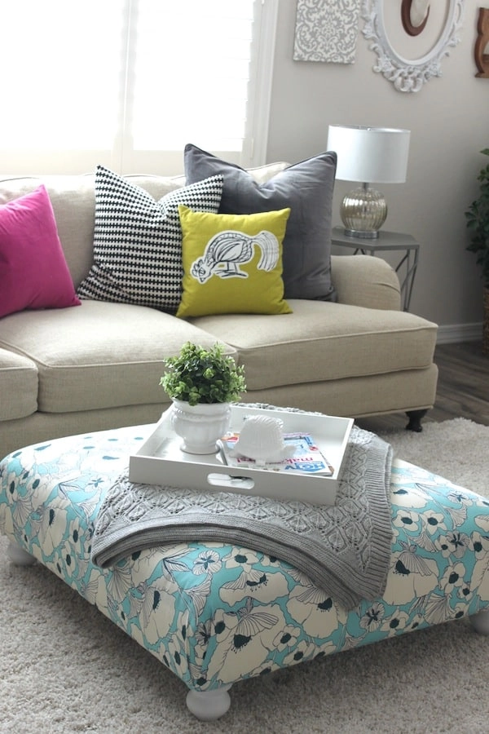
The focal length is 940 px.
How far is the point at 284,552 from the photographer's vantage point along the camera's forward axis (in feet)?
5.93

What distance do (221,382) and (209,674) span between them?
0.63 meters

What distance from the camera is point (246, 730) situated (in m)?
1.77

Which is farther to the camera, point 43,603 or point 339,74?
point 339,74

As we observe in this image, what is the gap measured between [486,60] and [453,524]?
344 centimetres

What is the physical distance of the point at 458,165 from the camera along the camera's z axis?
492cm

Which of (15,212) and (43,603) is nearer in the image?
(43,603)

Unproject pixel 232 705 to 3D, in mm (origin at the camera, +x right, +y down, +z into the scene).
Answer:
(-23, 662, 1837)

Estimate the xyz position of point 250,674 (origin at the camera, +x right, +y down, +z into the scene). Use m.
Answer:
(0.01, 0.57, 1.75)

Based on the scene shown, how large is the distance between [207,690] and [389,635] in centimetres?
43

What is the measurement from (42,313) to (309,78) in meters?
1.93

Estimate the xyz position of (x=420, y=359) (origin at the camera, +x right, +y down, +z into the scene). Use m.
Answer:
(0.64, -0.03, 3.42)

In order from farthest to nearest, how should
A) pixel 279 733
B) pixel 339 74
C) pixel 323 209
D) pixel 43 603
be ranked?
pixel 339 74
pixel 323 209
pixel 43 603
pixel 279 733

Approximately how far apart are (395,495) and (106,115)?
2.33 meters

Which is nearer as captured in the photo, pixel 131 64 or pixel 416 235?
pixel 131 64

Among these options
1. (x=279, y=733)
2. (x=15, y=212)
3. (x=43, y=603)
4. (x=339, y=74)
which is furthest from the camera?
(x=339, y=74)

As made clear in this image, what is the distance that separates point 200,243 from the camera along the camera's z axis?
10.6 feet

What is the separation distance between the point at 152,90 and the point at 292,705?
2.74 metres

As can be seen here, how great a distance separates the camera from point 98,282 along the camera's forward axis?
3.27m

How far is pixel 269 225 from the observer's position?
3314mm

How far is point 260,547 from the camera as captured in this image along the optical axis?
1811 mm

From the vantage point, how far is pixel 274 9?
404 centimetres

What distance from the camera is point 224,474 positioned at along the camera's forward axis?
200cm
